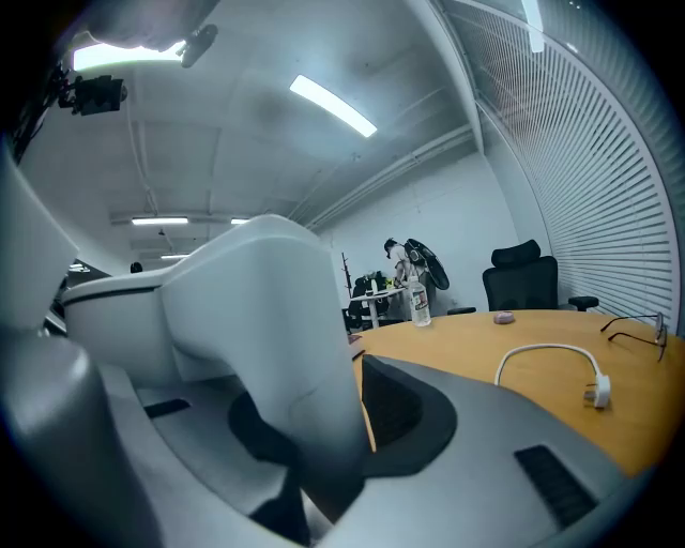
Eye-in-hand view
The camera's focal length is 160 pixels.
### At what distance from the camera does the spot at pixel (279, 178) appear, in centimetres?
331.9 centimetres

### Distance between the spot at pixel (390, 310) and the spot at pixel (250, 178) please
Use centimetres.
421.2 centimetres

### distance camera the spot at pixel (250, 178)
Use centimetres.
305.2 centimetres

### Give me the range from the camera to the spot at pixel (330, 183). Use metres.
3.504 metres

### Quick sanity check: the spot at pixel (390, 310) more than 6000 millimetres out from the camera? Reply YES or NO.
NO

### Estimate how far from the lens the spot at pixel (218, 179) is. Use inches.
107.3 inches

